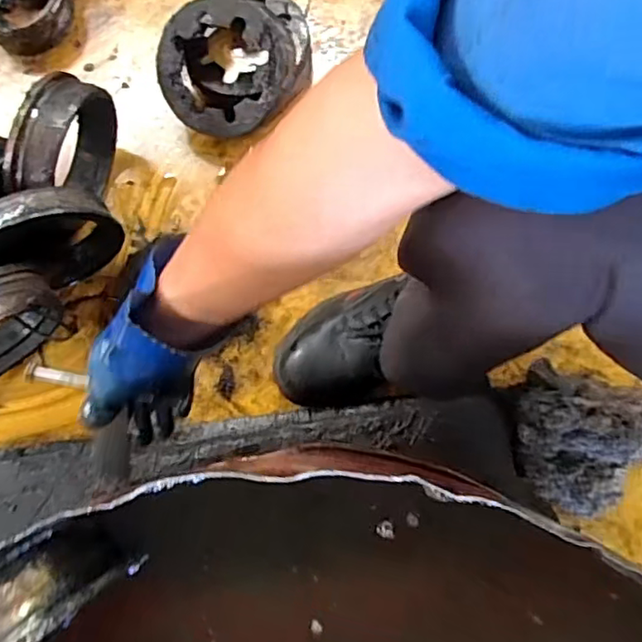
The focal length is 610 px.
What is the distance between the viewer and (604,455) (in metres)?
0.669

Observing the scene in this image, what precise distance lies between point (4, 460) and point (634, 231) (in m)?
0.691

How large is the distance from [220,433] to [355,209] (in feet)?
1.537

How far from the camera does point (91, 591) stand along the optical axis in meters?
0.325

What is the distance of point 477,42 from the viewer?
206mm

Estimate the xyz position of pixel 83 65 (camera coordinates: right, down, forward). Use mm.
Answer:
(-338, -364, 816)

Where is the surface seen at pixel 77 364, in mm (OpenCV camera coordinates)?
(-299, 54, 730)

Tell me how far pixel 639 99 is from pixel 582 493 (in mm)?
584

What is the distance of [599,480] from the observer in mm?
687

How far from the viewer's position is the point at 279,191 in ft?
0.956

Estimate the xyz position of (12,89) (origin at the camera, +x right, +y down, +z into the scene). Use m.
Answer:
(-0.433, -0.323, 0.798)

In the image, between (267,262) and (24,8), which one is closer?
(267,262)

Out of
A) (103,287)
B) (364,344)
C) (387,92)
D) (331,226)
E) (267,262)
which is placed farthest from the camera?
(103,287)

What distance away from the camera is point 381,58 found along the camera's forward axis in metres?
0.219

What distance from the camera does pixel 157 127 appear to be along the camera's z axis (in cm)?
81.1

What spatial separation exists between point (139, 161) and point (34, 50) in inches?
9.22

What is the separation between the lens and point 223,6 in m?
0.689

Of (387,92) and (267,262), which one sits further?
(267,262)

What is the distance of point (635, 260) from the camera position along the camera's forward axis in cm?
23.8

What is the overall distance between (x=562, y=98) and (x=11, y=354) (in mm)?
697

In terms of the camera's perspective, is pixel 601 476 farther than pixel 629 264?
Yes

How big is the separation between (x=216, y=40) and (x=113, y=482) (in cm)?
59.6

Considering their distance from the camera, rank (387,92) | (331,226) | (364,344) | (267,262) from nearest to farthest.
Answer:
(387,92), (331,226), (267,262), (364,344)
